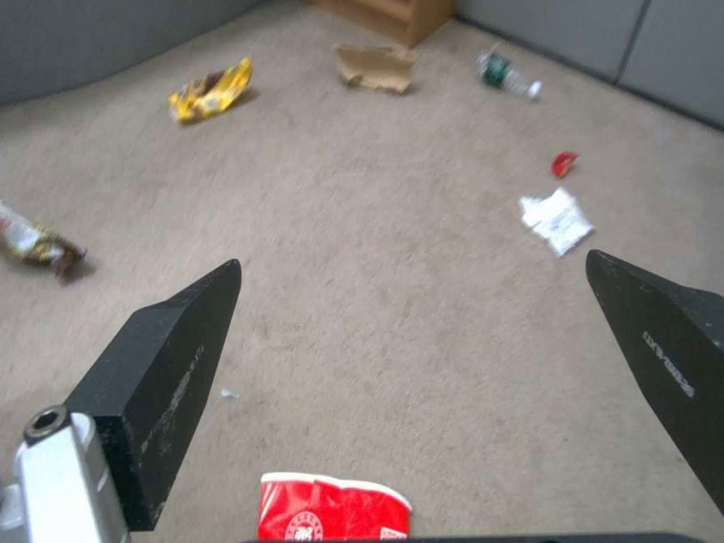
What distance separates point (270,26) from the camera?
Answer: Close to 116.6cm.
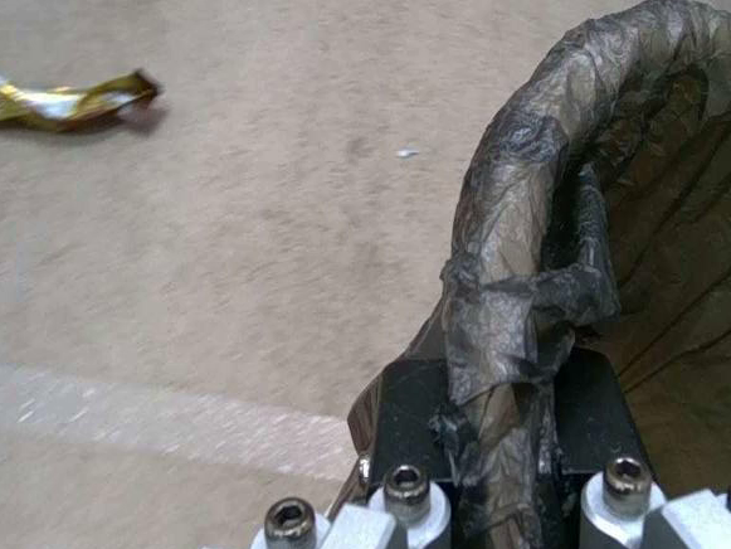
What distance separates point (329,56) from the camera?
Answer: Close to 80.2cm.
